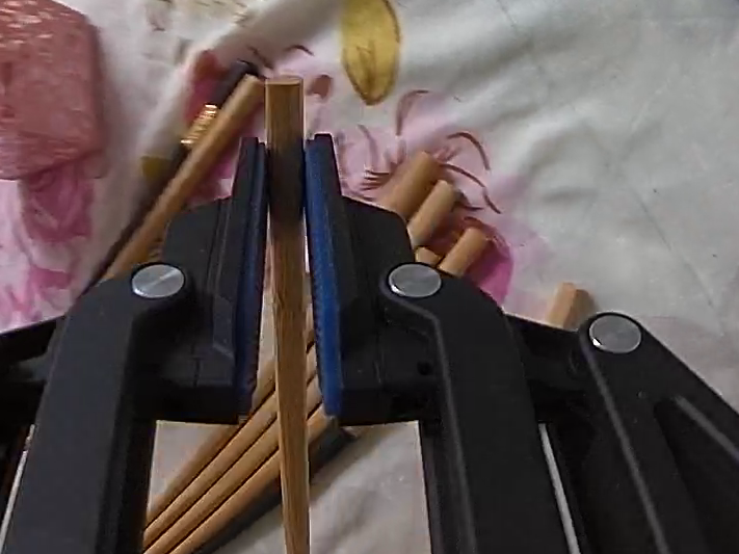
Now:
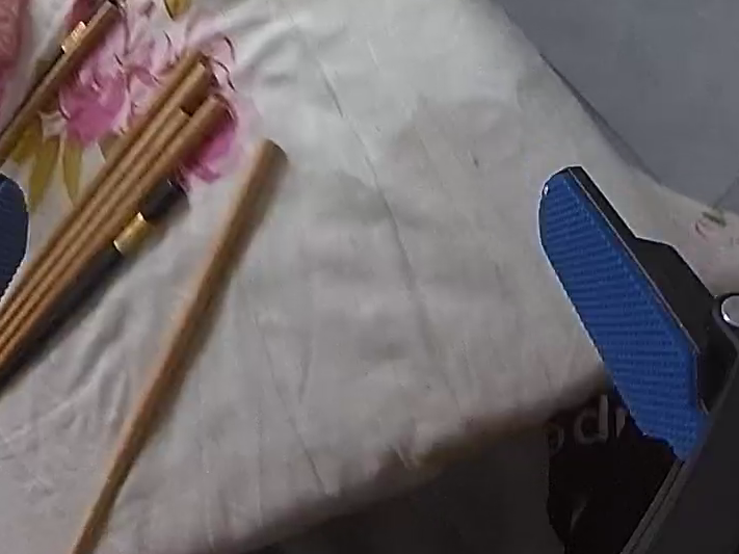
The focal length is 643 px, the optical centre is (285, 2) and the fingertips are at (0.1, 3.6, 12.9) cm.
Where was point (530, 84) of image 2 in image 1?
out of view
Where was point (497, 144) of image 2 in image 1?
out of view
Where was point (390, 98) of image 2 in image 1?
[728, 217]
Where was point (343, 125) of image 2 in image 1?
[670, 257]
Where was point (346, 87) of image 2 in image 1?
[669, 207]
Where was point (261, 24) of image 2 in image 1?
[523, 116]
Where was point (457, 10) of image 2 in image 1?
out of view
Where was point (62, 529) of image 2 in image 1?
out of view
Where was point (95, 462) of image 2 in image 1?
out of view
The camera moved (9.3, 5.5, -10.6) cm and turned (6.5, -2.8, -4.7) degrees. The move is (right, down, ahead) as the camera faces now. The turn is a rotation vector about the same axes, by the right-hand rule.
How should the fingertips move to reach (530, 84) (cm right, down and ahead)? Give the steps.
In image 1: out of view, so can't triangulate
Depth by eye ≈ 21.7 cm
Right of the camera ≈ 8.8 cm
Down from the camera ≈ 3.0 cm
From the fingertips = (right, down, depth) − fingertips = (8.8, 3.0, 21.7) − (0.1, 3.6, 12.9) = (8.7, -0.6, 8.8) cm
Between the fingers? no
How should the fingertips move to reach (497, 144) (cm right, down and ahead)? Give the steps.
In image 1: out of view, so can't triangulate
Depth by eye ≈ 21.0 cm
Right of the camera ≈ 7.3 cm
Down from the camera ≈ 4.9 cm
From the fingertips = (right, down, depth) − fingertips = (7.3, 4.9, 21.0) − (0.1, 3.6, 12.9) = (7.2, 1.3, 8.1) cm
Between the fingers? no
